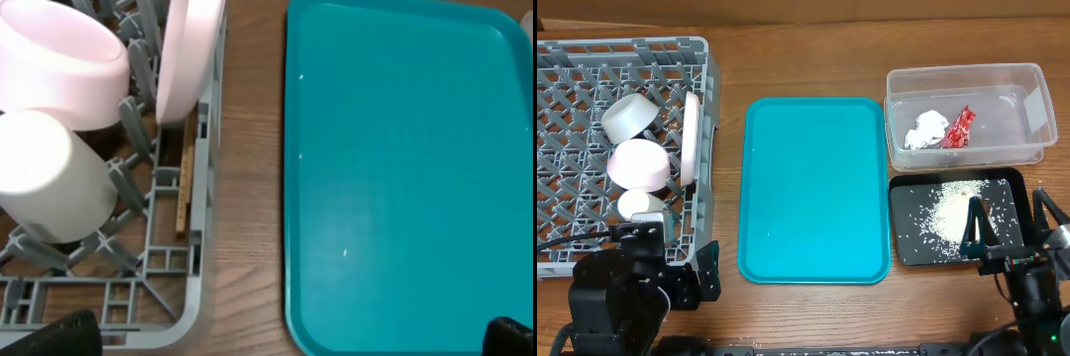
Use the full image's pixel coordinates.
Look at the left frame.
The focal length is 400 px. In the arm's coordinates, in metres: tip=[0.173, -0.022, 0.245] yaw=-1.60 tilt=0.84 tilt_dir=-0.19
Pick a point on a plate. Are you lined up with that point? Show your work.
Plate: pixel (194, 42)
Going straight down, the gripper lands at: (236, 343)
Offset right in the picture ≈ -0.043 m
Offset up in the picture ≈ 0.167 m
Picture right, in the arm's axes = (cos(yaw), sin(yaw)) = (cos(-1.60), sin(-1.60)) = (-0.029, -1.000)
Picture up, in the arm's axes = (-sin(yaw), cos(yaw)) = (1.000, -0.029)
Move = offset right × picture right + offset up × picture up = -0.043 × (-0.029, -1.000) + 0.167 × (1.000, -0.029) = (0.168, 0.038) m
New position = tip + move = (0.173, -0.022) + (0.168, 0.038) = (0.341, 0.016) m
Distance to move = √(0.168² + 0.038²) = 0.172 m
Lined up (within 0.02 m)? 0.172 ≥ 0.02, so no
